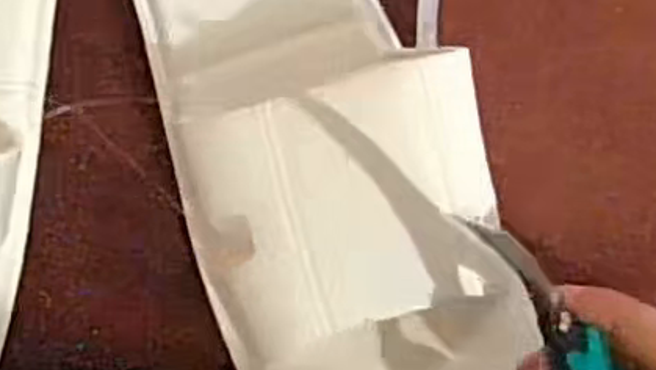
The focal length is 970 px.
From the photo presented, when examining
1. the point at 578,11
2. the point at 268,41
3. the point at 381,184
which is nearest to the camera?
the point at 381,184

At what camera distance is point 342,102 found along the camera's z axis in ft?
1.15

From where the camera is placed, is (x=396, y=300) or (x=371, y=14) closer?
(x=396, y=300)

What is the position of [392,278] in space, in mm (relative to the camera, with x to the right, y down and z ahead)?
(22, 33, 349)

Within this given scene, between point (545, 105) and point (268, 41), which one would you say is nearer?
point (268, 41)

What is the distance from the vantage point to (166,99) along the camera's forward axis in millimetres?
394

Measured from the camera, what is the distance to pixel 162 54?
15.72 inches

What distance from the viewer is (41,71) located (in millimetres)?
391

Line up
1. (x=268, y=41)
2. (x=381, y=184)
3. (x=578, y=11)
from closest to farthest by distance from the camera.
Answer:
(x=381, y=184)
(x=268, y=41)
(x=578, y=11)

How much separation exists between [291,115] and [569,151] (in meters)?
0.18

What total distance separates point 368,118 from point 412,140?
0.02 m

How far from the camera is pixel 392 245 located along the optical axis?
349 mm

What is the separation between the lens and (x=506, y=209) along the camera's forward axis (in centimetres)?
48.5

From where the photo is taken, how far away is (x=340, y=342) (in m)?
0.35

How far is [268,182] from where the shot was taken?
1.158 feet

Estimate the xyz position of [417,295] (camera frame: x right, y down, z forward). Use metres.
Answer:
(0.031, 0.038, 0.349)

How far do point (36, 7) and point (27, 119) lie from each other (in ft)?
0.16

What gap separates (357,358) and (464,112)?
97mm

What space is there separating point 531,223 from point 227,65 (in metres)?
0.18

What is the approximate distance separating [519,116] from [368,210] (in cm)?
15.7

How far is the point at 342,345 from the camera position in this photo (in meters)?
0.35

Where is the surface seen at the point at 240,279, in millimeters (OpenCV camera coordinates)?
(-32, 35, 358)
